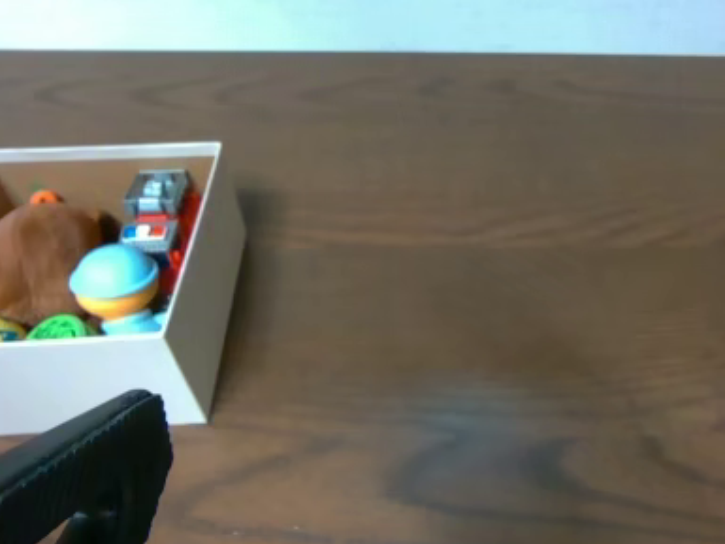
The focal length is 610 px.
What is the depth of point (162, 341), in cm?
34.6
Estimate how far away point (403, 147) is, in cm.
64.2
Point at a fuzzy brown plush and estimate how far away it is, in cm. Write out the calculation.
Pixel: (44, 236)
Endpoints: (22, 322), (52, 203)
Size in pixels = sqrt((52 - 22)**2 + (322 - 203)**2) = 123 px
Actual size ~ 8.6 cm
Distance = focal length * actual size / size in pixels = 610 * 8.6 / 123 = 42.7 cm
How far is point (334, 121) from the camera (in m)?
0.672
